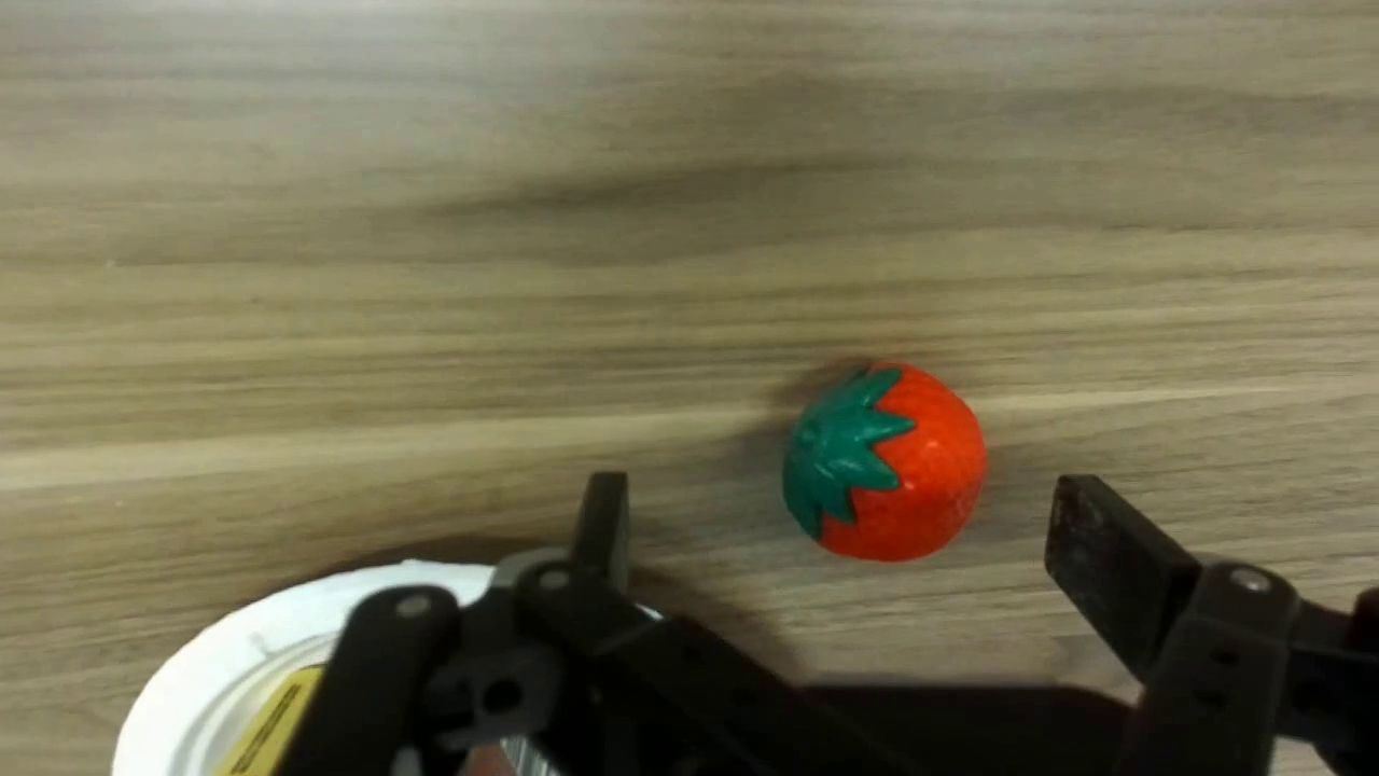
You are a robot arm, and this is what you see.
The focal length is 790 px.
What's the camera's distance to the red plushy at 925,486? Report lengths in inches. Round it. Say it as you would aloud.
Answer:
six inches
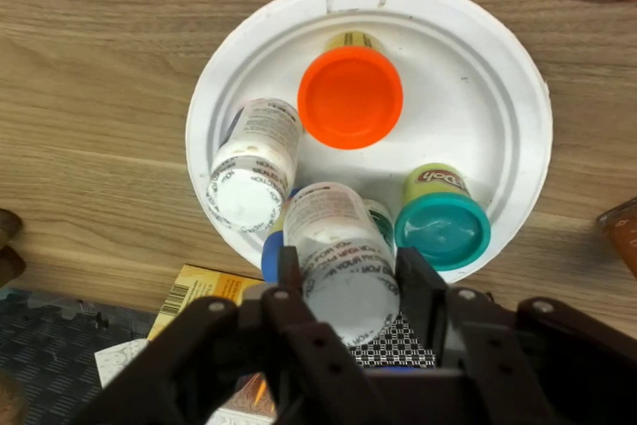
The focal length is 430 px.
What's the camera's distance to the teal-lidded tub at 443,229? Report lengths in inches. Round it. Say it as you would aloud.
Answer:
nine inches
